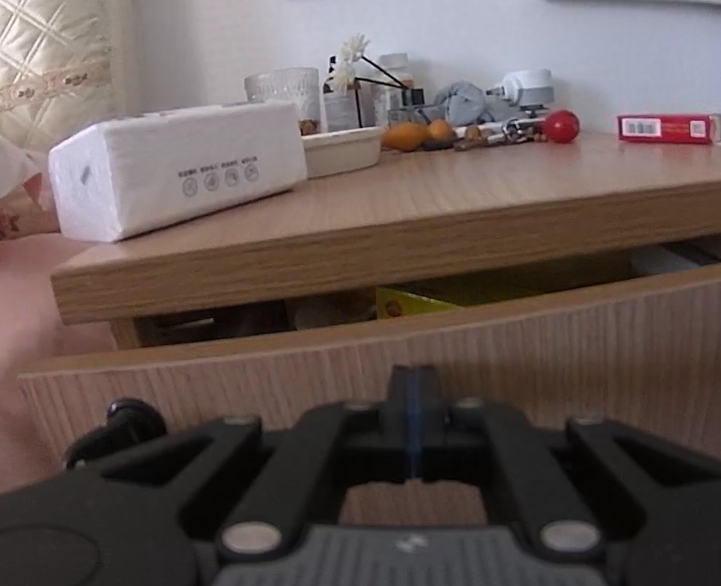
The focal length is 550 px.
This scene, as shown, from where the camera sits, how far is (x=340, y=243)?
0.669 ft

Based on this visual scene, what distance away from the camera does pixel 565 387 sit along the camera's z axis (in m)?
0.166

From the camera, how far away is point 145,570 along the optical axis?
0.054m

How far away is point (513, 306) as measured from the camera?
0.169 meters

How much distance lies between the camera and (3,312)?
29.7 cm

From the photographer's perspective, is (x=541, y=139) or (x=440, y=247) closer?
(x=440, y=247)

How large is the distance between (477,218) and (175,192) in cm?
15.3

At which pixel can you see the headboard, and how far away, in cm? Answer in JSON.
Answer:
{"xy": [4, 1], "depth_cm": 43.1}

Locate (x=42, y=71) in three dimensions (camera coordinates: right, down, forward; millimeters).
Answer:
(-338, -219, 459)

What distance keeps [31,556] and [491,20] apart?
0.682 metres

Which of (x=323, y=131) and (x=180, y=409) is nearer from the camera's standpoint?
(x=180, y=409)

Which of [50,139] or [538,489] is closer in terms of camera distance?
[538,489]

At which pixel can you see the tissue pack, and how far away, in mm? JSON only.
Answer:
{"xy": [180, 165], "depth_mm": 262}

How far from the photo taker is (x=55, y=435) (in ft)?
0.570

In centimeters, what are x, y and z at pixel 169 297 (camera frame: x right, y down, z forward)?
(-7.8, 0.3, 21.1)

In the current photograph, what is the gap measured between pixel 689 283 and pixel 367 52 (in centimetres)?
53.7

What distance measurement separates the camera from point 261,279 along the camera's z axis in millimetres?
208

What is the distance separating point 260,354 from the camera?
6.36 inches

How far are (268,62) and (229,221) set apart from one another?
425mm
